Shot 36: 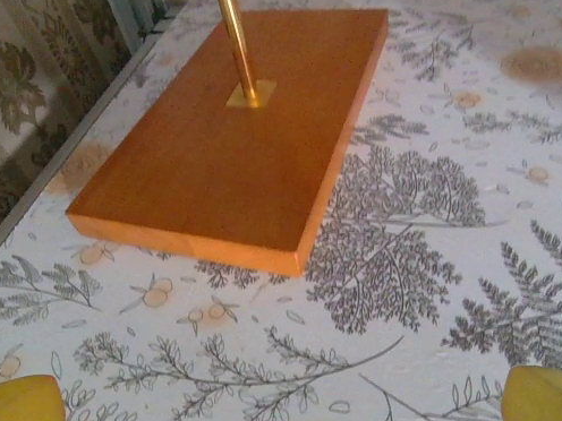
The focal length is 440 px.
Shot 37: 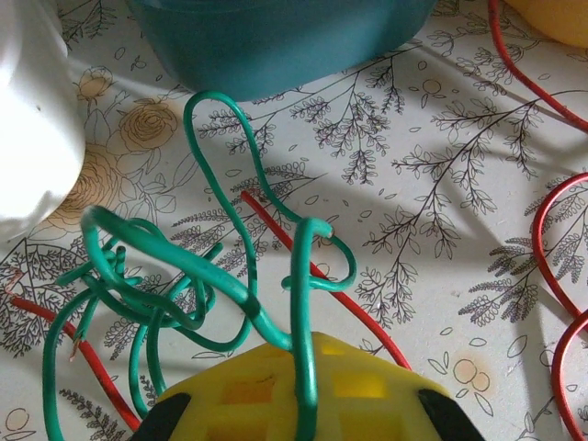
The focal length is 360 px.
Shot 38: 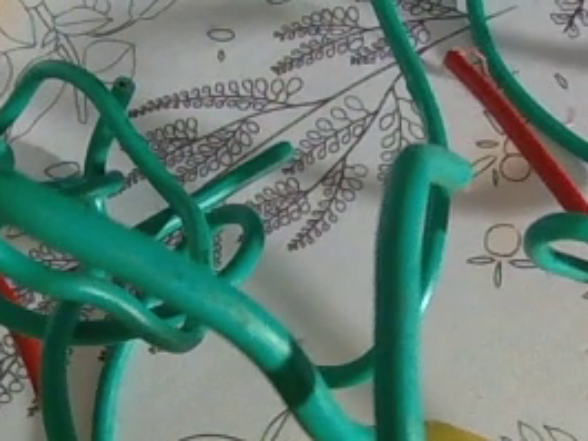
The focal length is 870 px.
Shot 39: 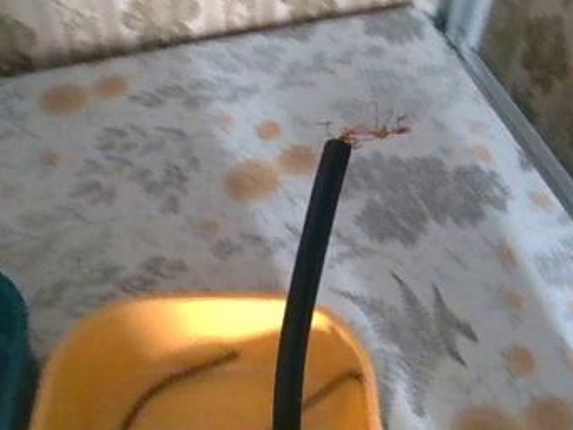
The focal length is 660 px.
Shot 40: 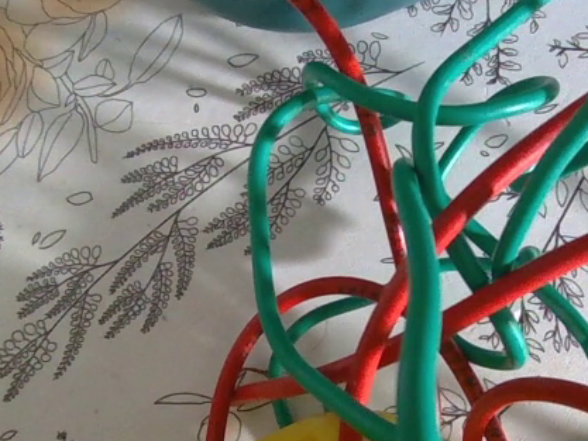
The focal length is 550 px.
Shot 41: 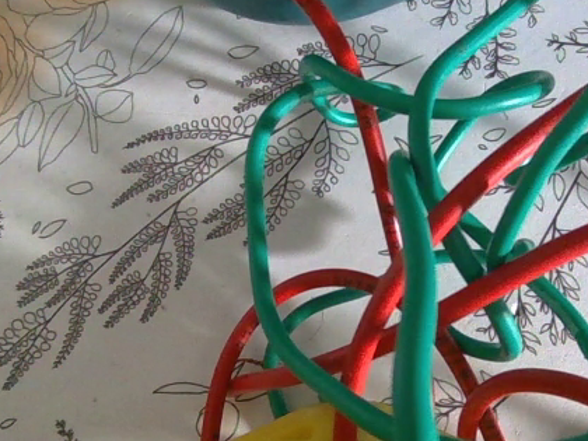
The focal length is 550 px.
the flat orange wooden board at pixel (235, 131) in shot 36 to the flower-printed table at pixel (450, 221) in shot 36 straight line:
4.6 inches
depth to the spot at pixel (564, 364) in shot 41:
4.0 inches
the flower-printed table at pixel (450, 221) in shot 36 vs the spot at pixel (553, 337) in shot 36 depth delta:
1.6 inches
